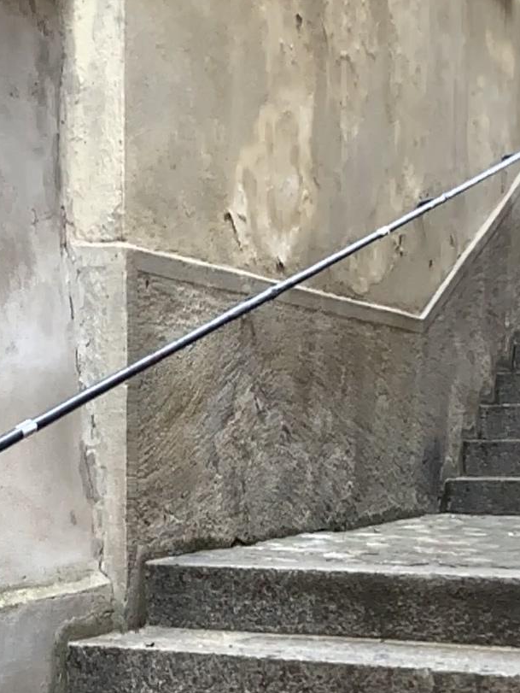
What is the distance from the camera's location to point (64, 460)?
10.2 feet

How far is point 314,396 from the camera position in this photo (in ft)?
14.1

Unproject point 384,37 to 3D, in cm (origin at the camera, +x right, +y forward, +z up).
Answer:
(44, 517, 112)

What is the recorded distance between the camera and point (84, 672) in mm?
2921

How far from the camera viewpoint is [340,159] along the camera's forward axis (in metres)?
4.68

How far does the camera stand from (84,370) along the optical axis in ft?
10.7

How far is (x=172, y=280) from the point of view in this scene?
3573 mm

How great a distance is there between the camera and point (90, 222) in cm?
330

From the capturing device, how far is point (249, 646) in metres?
2.85

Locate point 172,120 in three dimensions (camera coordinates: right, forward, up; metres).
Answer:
(-0.23, 3.59, 0.58)

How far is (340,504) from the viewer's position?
443cm

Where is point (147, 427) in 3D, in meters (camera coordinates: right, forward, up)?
(-0.27, 3.32, -0.20)
